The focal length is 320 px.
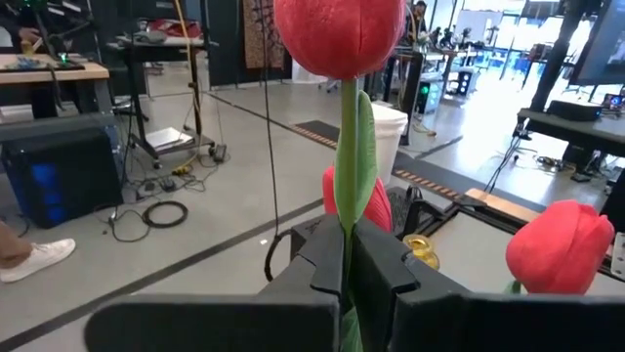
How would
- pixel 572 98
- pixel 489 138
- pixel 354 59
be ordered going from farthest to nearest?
1. pixel 489 138
2. pixel 572 98
3. pixel 354 59

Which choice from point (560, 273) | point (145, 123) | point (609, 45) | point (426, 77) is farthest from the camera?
point (426, 77)

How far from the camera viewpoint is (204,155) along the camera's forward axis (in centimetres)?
294.2

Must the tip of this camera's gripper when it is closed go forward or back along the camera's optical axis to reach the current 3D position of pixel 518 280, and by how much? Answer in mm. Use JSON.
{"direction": "forward", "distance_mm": 37}

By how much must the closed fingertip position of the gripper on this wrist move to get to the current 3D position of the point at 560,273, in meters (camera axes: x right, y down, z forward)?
(0.092, 0.020, 0.021)

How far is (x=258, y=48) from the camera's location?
16.494 ft

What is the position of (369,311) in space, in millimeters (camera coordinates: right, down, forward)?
(14, 33, 80)

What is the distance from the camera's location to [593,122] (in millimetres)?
1027

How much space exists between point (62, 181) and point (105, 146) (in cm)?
30.8

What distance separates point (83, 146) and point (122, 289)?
924 mm

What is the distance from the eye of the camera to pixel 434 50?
15.433 ft

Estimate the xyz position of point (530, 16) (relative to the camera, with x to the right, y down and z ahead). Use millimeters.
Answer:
(3051, -2301, 4427)

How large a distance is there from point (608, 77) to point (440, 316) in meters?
1.417

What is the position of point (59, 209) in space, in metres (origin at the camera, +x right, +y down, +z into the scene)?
(-1.536, 0.184, 1.878)

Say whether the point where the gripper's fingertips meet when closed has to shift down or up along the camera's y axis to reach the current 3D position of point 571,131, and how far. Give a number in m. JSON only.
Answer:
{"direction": "up", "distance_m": 0.171}

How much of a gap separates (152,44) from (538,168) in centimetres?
369.1

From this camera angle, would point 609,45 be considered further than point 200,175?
No

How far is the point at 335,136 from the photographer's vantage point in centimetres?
366.0

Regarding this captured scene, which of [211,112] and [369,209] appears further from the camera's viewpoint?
[211,112]

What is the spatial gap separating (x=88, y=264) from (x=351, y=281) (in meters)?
1.997

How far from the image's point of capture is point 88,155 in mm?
1898

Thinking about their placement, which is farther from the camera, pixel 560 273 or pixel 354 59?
pixel 560 273

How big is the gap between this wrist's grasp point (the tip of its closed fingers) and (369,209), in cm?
3.9

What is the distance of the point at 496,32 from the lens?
4.710m

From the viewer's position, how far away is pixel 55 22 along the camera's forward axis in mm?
2123

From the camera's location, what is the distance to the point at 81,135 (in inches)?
74.02

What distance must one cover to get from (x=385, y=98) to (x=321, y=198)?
270.4 centimetres
